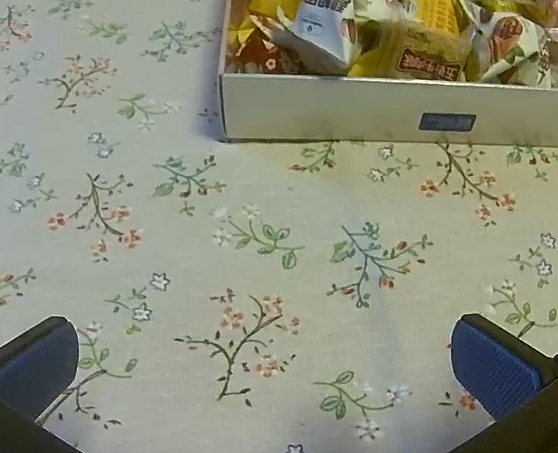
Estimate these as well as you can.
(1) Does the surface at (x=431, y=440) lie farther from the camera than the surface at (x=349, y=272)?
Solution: no
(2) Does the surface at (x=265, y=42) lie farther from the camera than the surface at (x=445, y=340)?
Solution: yes
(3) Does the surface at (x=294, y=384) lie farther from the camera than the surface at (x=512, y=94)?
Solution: no
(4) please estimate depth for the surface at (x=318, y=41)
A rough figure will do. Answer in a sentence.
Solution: The surface at (x=318, y=41) sits about 28 cm away.
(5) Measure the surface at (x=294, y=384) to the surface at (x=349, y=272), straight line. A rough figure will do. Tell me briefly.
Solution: Looks like 6 cm.
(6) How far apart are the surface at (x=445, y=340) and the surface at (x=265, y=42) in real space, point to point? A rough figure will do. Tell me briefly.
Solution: Just about 18 cm.
